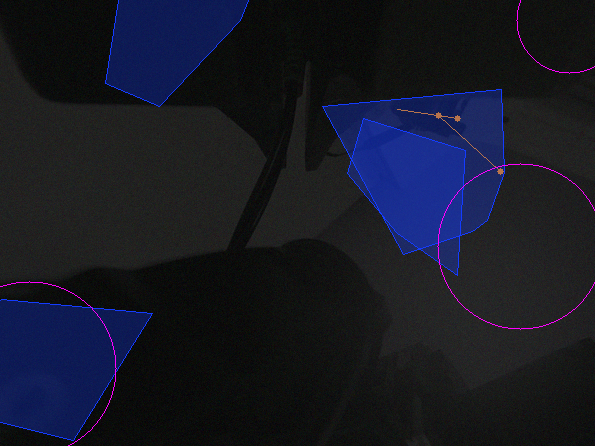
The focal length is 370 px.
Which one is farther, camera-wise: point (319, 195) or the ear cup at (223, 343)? point (319, 195)
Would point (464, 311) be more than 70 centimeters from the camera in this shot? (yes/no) no
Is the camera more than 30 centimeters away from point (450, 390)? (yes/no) no
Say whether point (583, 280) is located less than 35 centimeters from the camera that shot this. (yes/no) no
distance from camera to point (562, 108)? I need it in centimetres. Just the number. 32.0
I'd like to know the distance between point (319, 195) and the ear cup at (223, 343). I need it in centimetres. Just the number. 53.6
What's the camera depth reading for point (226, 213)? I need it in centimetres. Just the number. 52.0
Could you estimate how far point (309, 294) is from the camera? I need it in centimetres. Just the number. 8.2
